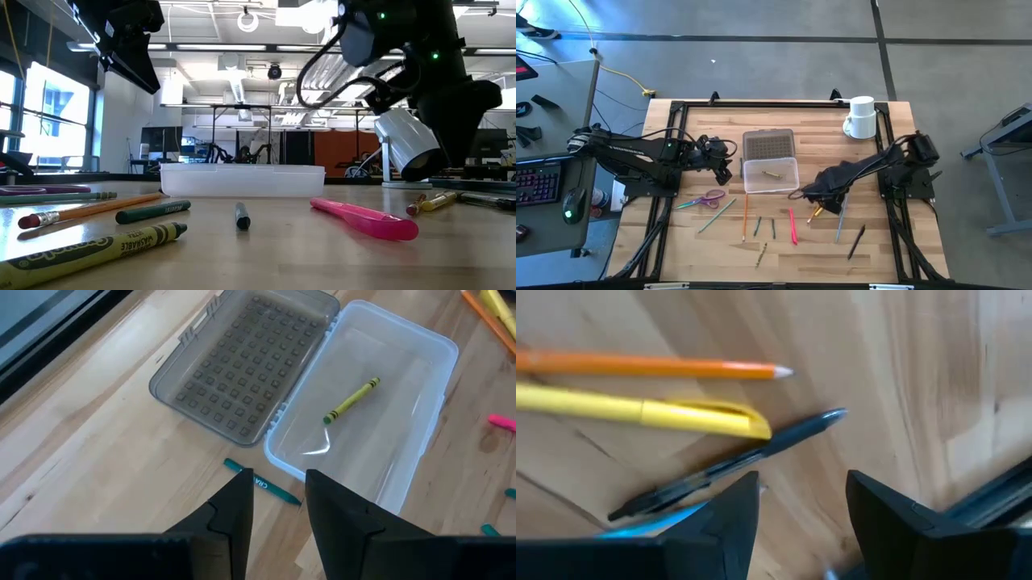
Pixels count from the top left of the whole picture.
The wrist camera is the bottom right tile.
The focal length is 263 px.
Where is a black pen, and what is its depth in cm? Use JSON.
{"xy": [733, 464], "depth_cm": 14.8}
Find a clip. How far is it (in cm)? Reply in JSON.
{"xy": [645, 411], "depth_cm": 11.6}
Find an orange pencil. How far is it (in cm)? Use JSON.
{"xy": [654, 367], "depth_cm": 11.3}
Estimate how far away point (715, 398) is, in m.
0.132
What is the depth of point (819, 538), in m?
0.212
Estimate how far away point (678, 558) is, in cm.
4.0
